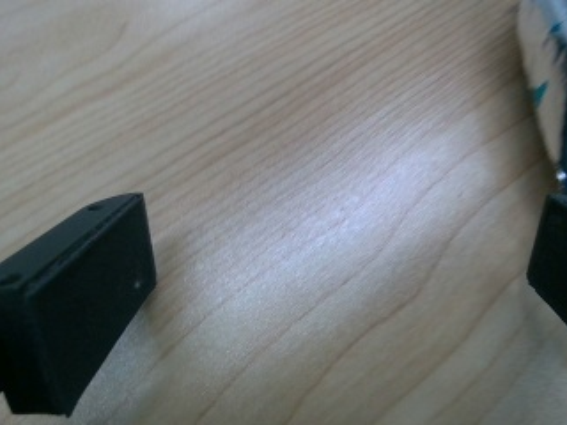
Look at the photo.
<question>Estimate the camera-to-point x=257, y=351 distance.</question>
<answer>approx. 9.9 centimetres</answer>
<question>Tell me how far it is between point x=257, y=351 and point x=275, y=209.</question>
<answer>approx. 3.9 centimetres</answer>
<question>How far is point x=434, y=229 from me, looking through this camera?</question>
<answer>approx. 10.8 centimetres</answer>
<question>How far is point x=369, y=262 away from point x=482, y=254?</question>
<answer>approx. 3.3 centimetres</answer>
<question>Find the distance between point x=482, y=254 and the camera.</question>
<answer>approx. 10.4 centimetres</answer>
